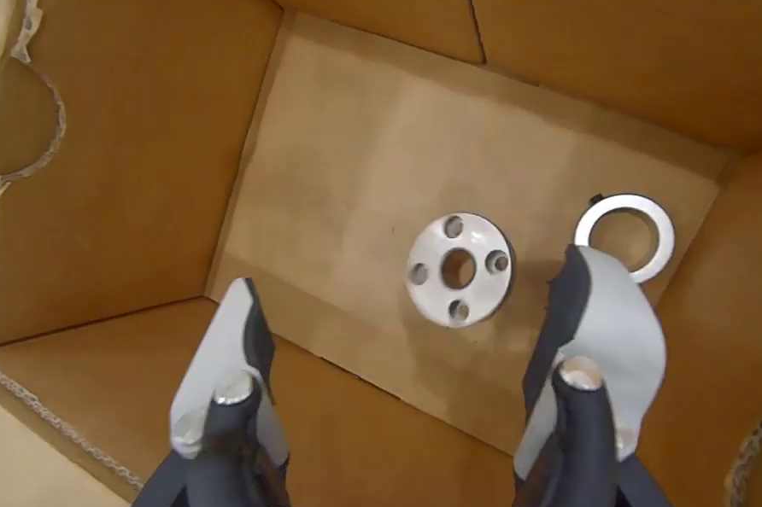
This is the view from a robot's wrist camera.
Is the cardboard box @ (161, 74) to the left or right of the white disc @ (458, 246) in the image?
left
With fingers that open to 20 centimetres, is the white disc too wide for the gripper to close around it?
no
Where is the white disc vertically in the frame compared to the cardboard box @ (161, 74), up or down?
down
